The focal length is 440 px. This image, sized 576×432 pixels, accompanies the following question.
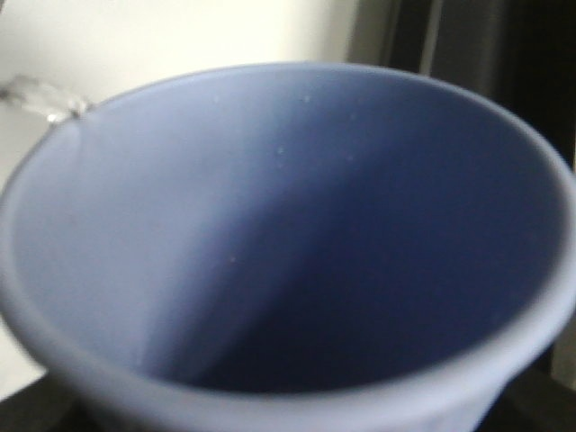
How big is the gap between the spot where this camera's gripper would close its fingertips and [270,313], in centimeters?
1.7

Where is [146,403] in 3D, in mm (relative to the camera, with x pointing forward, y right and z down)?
(56, -18, 25)

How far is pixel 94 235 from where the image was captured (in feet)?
0.300

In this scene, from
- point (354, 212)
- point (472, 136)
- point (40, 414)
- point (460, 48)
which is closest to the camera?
point (40, 414)

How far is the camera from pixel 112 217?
9.7 centimetres

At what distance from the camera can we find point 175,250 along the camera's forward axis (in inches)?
4.45

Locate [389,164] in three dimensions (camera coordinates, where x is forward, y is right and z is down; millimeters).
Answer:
(112, 25, -11)

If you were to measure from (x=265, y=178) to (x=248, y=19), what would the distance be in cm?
29.2

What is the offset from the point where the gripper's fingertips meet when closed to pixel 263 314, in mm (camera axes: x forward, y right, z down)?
(15, -9, 1)

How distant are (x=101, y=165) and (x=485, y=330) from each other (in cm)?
8.4

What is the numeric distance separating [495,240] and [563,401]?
0.031 meters

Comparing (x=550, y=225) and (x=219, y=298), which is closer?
(x=550, y=225)

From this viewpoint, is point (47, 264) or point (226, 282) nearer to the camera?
point (47, 264)

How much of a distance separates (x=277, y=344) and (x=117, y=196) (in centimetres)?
6.7

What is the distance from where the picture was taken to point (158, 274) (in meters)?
0.109

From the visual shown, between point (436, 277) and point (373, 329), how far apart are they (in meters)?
0.021

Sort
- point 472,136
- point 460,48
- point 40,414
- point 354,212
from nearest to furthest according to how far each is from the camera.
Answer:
point 40,414, point 472,136, point 354,212, point 460,48

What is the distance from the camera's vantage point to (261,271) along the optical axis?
129 millimetres

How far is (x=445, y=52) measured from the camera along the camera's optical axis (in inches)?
12.31

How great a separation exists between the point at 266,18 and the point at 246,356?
314 mm

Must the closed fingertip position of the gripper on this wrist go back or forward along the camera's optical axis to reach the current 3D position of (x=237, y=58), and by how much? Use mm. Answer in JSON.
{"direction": "forward", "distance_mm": 248}

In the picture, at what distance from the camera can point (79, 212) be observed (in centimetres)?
8.8

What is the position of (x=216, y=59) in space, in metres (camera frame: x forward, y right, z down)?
(0.365, -0.062, -0.121)

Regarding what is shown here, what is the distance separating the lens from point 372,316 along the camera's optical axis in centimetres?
9.8

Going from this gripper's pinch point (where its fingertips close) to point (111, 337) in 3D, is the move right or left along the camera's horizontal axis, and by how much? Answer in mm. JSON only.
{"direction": "left", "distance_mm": 37}

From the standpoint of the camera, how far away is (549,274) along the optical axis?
67mm
